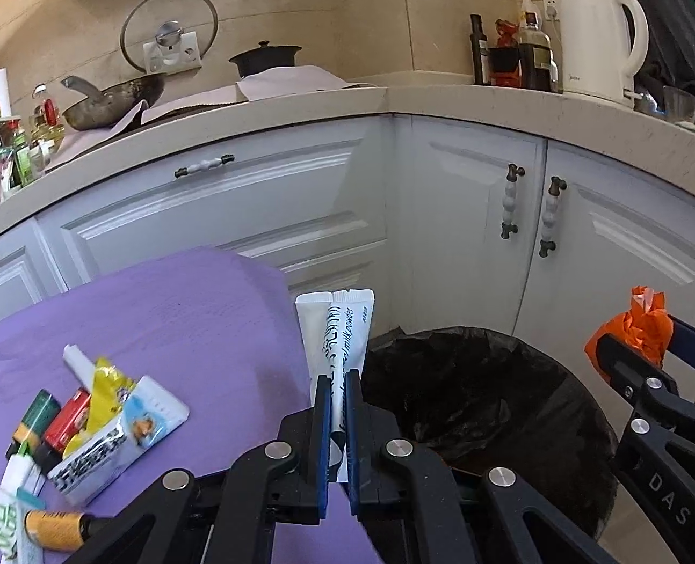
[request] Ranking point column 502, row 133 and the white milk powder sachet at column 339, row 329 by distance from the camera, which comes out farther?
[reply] point column 502, row 133
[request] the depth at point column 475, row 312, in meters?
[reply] roughly 0.63 m
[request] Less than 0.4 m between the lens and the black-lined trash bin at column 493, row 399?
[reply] yes
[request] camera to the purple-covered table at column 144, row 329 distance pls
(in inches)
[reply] roughly 10 in
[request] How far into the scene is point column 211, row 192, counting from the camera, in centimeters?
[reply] roughly 59 cm
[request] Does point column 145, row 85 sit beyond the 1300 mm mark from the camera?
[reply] no
